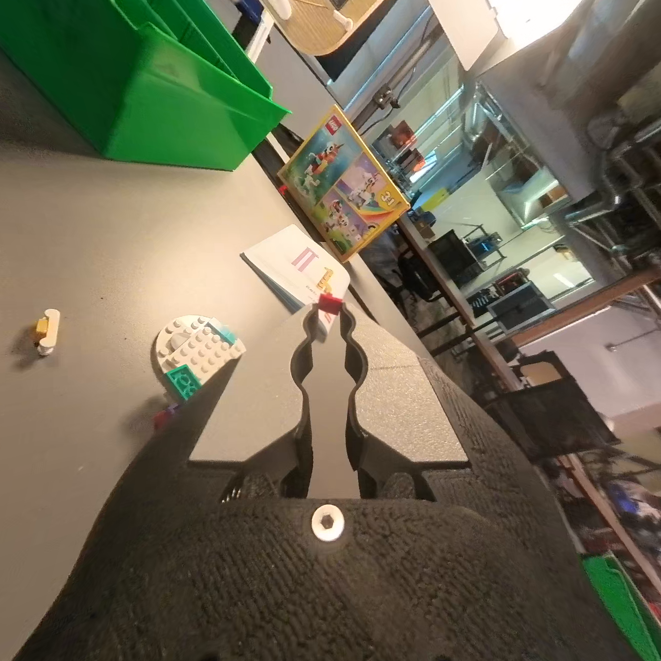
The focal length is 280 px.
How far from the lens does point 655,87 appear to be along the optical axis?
2381 mm

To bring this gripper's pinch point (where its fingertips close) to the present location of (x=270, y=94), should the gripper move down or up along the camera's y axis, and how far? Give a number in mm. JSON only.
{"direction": "up", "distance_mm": 270}

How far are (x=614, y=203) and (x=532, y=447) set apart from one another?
3.743 meters

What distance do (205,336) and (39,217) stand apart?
110 millimetres

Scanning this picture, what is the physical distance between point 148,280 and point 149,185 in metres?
0.110

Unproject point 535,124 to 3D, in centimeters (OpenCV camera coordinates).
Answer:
(281.7, -282.1, 380.4)

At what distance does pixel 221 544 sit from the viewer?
4.7 centimetres

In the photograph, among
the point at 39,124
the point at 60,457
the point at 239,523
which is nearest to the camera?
the point at 239,523

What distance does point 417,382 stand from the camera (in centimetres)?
8.6

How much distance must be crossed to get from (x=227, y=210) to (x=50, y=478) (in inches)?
10.96

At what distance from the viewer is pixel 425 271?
2.902 m

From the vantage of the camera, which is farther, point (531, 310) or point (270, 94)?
point (531, 310)

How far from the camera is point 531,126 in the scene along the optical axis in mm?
3823

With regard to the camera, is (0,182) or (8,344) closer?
(8,344)

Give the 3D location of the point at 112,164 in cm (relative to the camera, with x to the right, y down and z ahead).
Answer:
(-17.4, -13.2, 22.1)

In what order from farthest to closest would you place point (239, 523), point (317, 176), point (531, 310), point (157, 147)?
point (531, 310) → point (317, 176) → point (157, 147) → point (239, 523)

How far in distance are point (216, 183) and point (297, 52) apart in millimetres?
4125

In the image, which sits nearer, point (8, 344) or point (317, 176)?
point (8, 344)

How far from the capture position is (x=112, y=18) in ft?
0.532

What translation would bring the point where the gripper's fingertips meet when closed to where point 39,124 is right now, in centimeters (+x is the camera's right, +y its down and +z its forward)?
(-20.1, -12.9, 3.8)

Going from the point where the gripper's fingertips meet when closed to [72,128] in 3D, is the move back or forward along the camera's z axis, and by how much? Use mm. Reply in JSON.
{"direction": "forward", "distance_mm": 57}

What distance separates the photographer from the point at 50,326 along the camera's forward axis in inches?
5.03

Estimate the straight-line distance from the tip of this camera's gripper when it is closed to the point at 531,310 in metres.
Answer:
2.074

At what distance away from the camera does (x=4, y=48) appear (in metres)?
0.196

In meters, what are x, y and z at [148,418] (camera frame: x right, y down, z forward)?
(-0.095, 0.046, 0.145)

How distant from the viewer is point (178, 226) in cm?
23.8

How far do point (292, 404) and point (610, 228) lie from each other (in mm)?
5979
